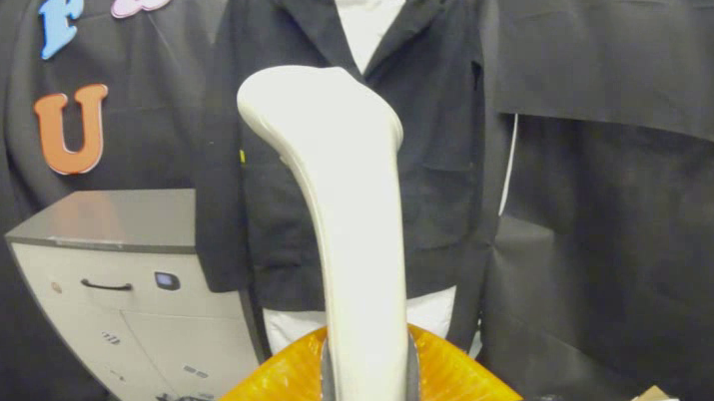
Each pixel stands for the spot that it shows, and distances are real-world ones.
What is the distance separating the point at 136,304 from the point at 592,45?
1.058 metres

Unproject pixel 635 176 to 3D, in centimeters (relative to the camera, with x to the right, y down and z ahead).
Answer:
(48.7, -4.8, 40.3)

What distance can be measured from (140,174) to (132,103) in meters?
0.187

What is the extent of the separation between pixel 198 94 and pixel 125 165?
0.257m

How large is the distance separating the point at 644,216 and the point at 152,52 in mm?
1042

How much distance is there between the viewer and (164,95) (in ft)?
1.856

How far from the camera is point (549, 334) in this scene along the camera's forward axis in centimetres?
57.1

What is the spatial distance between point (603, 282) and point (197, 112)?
91.1cm

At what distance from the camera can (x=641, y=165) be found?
38.8cm

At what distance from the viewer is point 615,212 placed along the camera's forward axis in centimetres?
45.0

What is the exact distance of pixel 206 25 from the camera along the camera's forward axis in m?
0.531

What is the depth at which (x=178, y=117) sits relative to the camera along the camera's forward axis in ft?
1.935

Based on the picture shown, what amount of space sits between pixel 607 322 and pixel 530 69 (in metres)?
0.629

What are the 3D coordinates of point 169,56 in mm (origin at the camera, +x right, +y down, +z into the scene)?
(-408, -351, 533)

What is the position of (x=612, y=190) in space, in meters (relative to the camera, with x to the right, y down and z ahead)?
(0.469, -0.021, 0.453)

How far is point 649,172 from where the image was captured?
376 mm

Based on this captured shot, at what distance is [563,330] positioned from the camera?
540 millimetres

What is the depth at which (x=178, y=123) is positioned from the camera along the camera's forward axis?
0.595 m
